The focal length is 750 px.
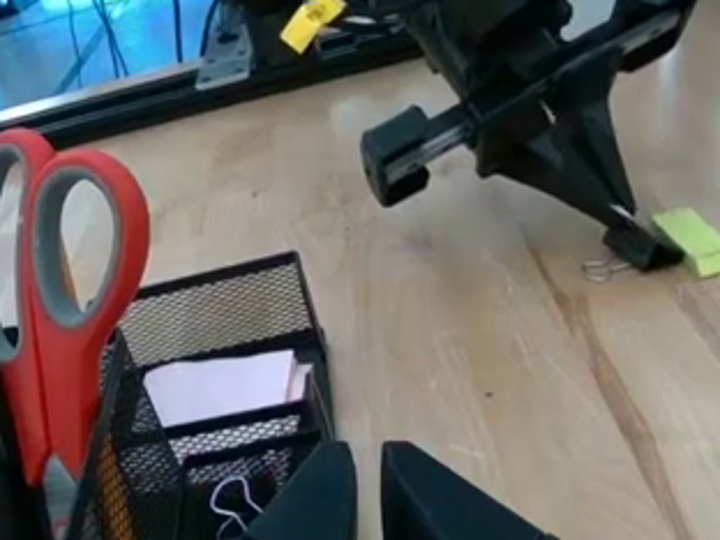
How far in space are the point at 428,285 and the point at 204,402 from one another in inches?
5.37

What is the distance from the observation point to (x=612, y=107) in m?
0.509

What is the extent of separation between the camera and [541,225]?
40.9 centimetres

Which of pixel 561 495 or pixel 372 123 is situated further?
pixel 372 123

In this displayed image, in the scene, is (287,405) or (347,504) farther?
(287,405)

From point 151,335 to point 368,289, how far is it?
11.9 centimetres

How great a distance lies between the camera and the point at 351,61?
65.7cm

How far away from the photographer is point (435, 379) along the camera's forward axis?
0.324 m

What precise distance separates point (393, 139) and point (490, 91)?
52mm

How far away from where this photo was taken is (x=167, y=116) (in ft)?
2.176

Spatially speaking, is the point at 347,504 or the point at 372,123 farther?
the point at 372,123

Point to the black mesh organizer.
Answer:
(215, 411)

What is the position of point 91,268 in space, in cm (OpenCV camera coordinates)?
(-17.3, -0.1, 46.9)

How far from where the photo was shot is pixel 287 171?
52.5 centimetres

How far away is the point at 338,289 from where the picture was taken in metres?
0.397

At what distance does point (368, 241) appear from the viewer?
43.1 cm

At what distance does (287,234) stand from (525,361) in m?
0.184

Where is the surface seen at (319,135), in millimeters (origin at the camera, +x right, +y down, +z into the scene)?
(-31, -99, 565)
